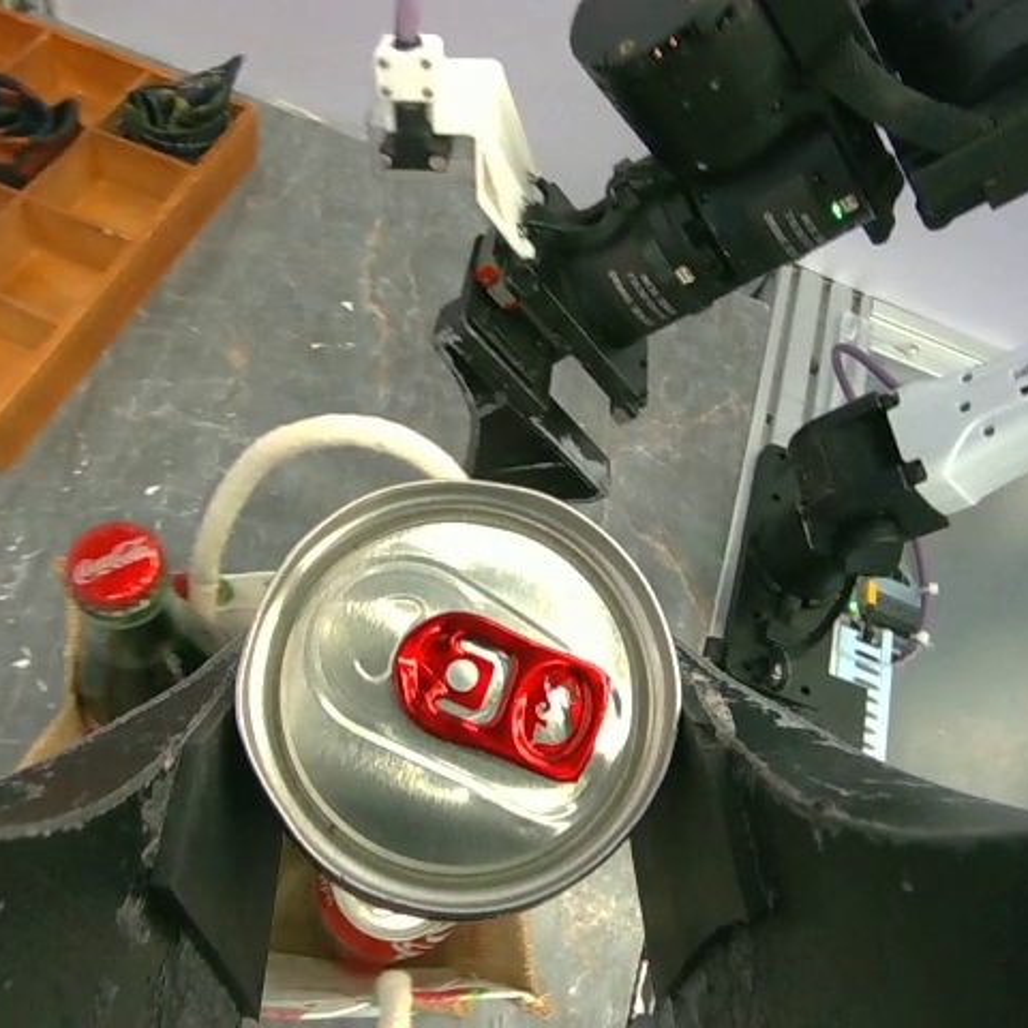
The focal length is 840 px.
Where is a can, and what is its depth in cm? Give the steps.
Position in the image: (455, 718)
Edge pixels: (355, 502), (566, 887)
Size in the image = √((566 - 355)² + (887 - 502)²) = 439 px
Real size ≈ 5.0 cm
Depth = focal length × real size / size in the image = 840 × 5.0 / 439 = 9.6 cm
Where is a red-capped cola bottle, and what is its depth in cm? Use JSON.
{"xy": [116, 570], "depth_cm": 23.8}
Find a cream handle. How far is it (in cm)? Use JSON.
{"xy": [309, 446], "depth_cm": 27.1}
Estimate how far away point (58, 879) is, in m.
0.056
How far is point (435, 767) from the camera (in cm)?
9.4
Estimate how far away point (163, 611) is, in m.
0.262
